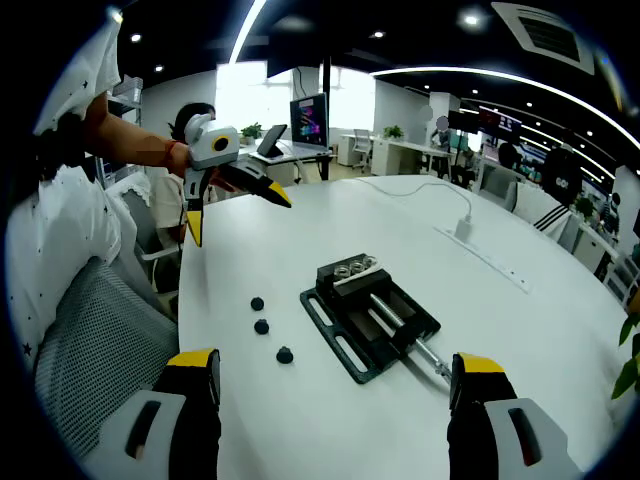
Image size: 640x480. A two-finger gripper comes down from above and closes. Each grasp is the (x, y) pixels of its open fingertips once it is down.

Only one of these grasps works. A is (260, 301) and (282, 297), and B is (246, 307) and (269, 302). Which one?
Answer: B

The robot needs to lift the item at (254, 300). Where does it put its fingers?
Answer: [[241, 308], [274, 300]]

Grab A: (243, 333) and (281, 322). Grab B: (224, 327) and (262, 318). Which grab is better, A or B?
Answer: A

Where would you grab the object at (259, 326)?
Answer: [[247, 332], [277, 323]]

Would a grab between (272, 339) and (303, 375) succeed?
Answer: Yes

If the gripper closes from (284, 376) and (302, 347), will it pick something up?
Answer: No

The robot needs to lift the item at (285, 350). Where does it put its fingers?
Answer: [[268, 362], [301, 354]]

